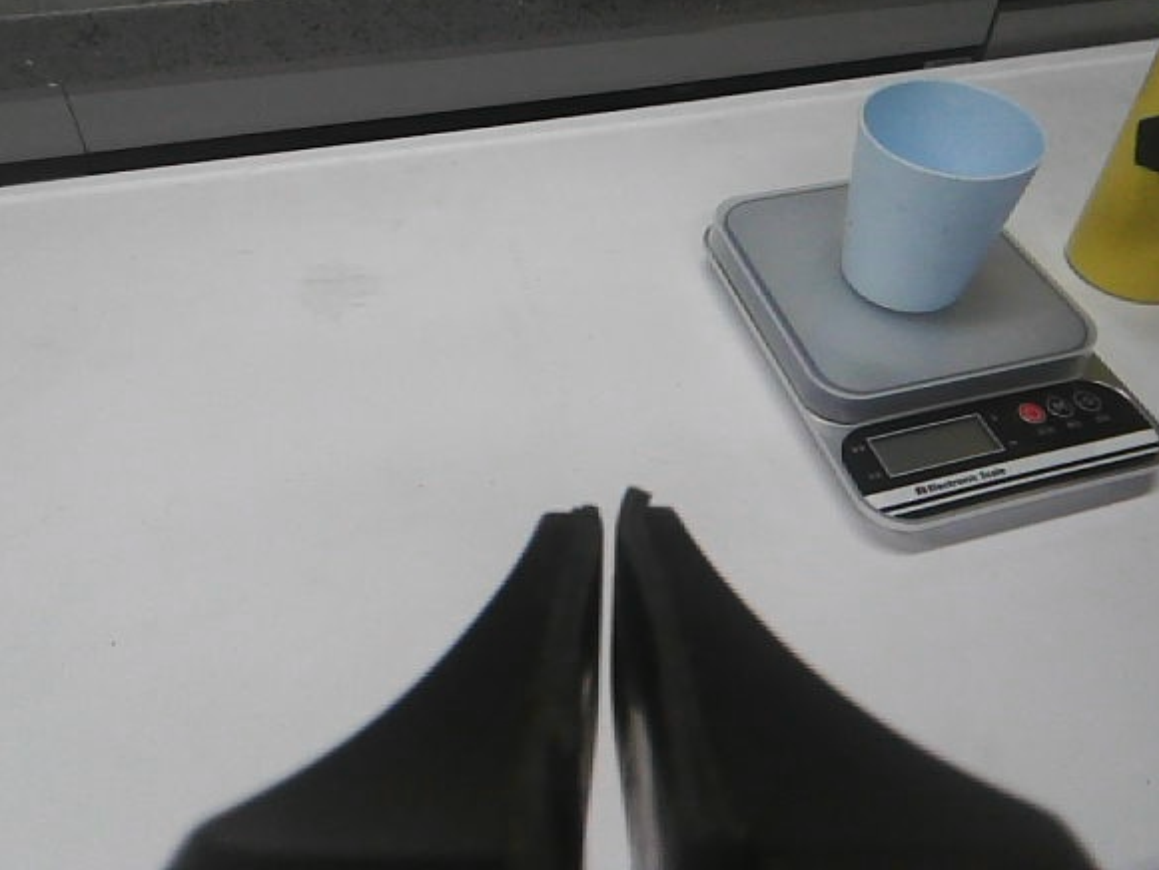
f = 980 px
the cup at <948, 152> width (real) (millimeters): 65
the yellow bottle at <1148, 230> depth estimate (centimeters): 48.8
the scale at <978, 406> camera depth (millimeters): 429
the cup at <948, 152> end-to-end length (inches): 4.0
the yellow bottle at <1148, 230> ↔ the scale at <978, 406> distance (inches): 5.8
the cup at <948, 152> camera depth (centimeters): 44.2
